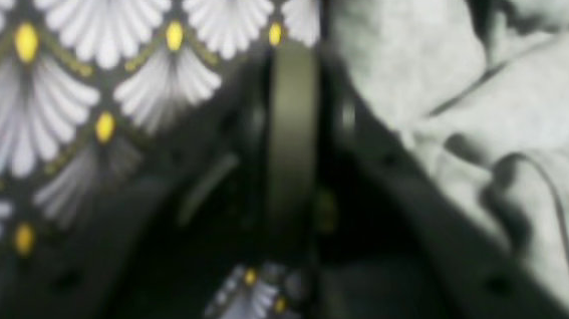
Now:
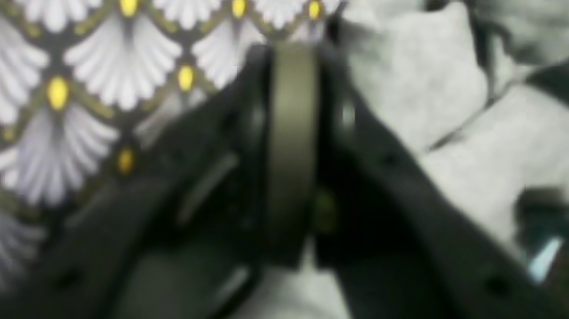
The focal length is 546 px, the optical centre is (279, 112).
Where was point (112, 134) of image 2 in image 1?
[90, 96]
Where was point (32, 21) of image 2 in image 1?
out of view
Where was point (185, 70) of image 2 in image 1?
[174, 27]
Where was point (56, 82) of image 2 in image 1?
[24, 29]
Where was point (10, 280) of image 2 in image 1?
out of view
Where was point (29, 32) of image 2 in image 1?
out of view
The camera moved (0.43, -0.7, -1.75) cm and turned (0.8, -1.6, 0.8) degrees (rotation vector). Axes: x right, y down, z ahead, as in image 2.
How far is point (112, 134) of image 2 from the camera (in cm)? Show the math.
Same point in image 1: (90, 96)
Lens distortion: small
Corrected for the turn = (90, 96) rotated by (-0.8, 1.6, -0.8) degrees = (107, 106)
Shift in y = 106 - 134 = -28 px
Pixels from centre = 106 - 112 = -6 px
Depth = (focal length * move down - pixels from centre * move ahead) / shift = (546 * (-0.7) - (-6) * (-1.75)) / (-28) = (-382.2 - 10.5) / (-28) = -392.7 / (-28) = 14.0 cm
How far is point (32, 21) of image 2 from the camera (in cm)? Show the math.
Same point in image 1: out of view, so can't triangulate
Depth: about 11.4 cm
